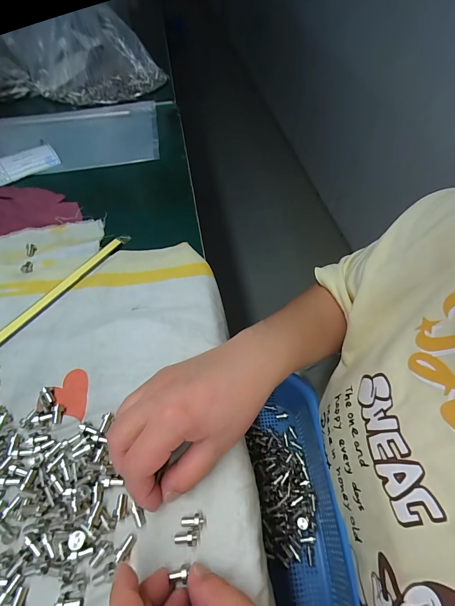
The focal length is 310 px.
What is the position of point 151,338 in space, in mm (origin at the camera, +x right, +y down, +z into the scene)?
(-73, 34, 294)

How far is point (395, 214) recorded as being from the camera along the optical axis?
5.134ft

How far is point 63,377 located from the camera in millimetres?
278

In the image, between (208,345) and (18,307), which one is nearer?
(208,345)

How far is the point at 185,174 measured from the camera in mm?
464

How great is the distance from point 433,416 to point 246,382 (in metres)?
0.12

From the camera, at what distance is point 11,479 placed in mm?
229

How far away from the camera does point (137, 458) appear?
7.46 inches

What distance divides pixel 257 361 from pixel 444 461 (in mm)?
124

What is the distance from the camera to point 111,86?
631mm

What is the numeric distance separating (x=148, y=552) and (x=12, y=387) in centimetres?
17.8

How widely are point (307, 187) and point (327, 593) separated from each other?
1.65m

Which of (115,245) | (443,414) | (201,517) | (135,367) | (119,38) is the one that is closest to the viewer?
(443,414)

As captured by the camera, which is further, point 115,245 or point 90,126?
point 90,126

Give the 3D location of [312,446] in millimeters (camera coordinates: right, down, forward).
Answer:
(100, 170, 363)

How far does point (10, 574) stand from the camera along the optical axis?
198 millimetres

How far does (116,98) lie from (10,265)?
0.46m

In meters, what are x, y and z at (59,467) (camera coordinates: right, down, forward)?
(-0.125, 0.123, 0.230)

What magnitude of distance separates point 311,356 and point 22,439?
0.25m

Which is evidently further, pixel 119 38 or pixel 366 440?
pixel 119 38

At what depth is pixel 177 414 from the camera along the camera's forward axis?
0.633 feet

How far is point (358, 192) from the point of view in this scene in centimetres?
147.8

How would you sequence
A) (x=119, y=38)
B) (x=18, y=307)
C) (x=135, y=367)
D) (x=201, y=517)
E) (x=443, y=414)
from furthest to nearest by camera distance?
(x=119, y=38)
(x=18, y=307)
(x=135, y=367)
(x=201, y=517)
(x=443, y=414)
